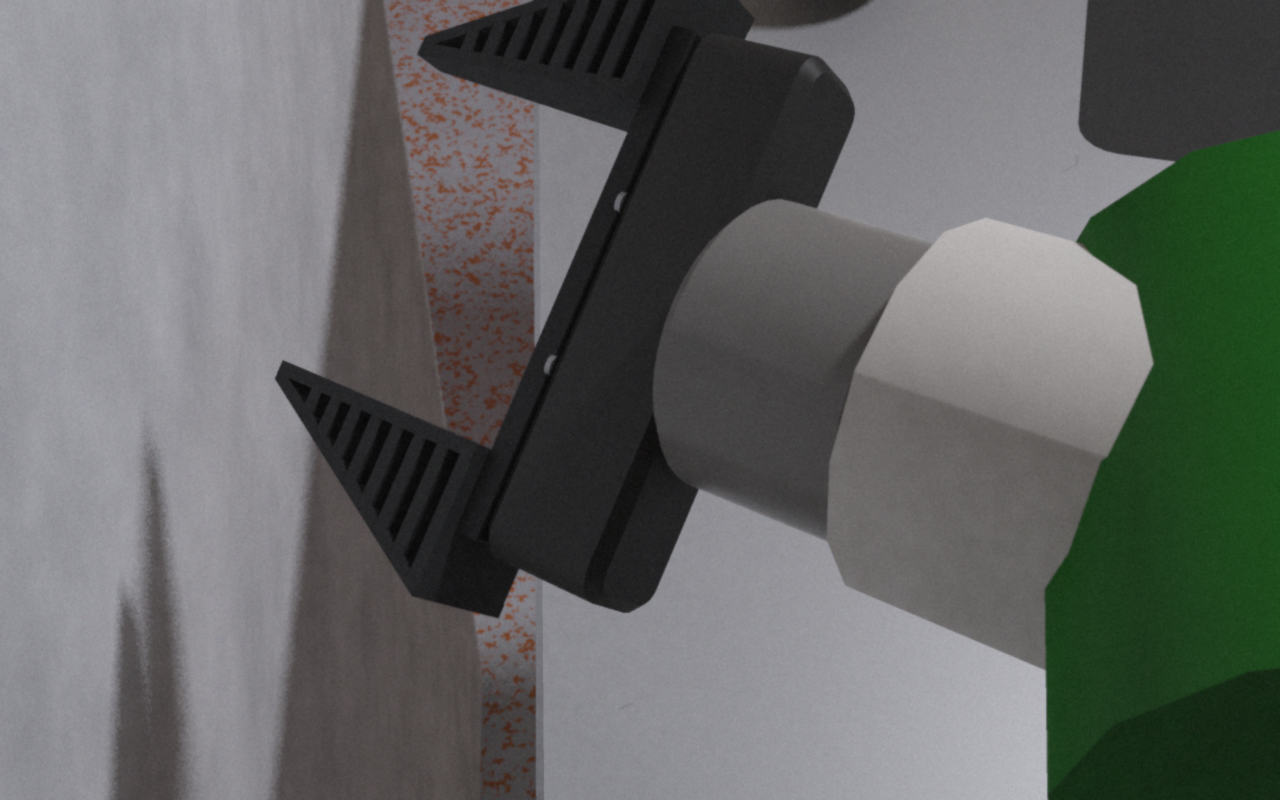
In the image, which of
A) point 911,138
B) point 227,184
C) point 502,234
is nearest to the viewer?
point 227,184

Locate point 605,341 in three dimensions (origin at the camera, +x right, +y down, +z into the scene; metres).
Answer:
(-0.006, -0.011, 0.304)

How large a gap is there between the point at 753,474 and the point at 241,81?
31.6 centimetres

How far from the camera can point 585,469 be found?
29.9 centimetres

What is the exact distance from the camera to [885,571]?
0.26m

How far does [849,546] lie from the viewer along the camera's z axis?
0.862ft

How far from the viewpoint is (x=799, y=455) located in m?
0.27

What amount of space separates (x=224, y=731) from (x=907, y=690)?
0.20 m

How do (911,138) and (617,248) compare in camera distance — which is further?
(911,138)

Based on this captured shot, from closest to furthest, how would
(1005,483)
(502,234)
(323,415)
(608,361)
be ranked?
(1005,483) → (608,361) → (323,415) → (502,234)

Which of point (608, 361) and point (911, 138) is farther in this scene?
point (911, 138)

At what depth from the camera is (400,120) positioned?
3.218 feet

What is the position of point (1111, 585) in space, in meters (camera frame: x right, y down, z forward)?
(0.063, 0.025, 0.218)

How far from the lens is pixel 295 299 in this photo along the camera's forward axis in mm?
613

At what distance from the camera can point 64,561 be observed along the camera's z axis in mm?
339

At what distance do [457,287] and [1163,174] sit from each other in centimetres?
155.7

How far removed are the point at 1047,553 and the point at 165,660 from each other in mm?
255

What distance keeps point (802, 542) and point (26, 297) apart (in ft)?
0.69

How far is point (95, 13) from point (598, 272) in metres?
0.15

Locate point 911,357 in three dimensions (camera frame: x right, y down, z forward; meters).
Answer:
(0.042, -0.007, 0.251)

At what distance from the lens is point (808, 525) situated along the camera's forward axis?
280mm

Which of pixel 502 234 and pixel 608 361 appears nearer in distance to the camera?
pixel 608 361

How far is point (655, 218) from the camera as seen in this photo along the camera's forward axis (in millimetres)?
306
